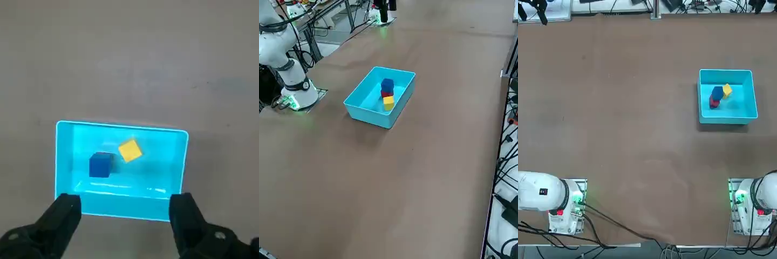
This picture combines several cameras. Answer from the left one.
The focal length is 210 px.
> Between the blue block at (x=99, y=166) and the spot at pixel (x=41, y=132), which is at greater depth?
spot at pixel (x=41, y=132)
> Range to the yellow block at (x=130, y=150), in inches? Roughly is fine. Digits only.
22
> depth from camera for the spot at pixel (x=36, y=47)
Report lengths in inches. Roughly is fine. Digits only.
23
